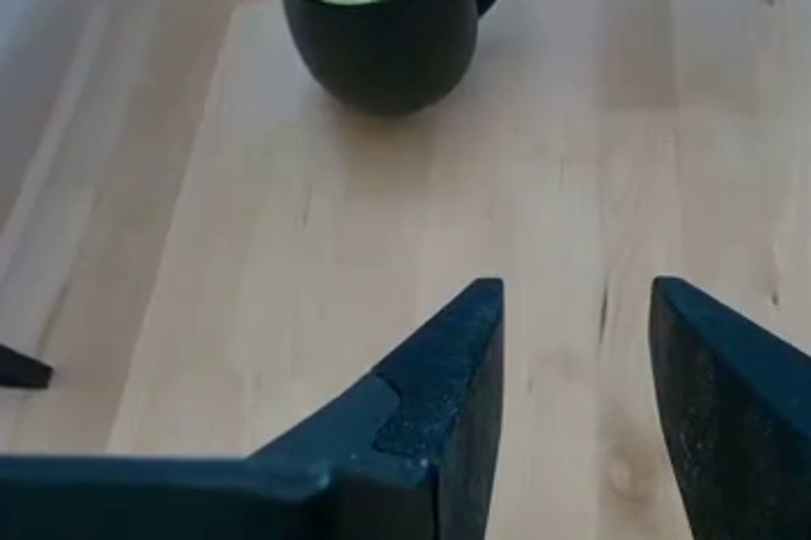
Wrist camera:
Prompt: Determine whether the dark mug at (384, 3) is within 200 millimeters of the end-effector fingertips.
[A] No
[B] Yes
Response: A

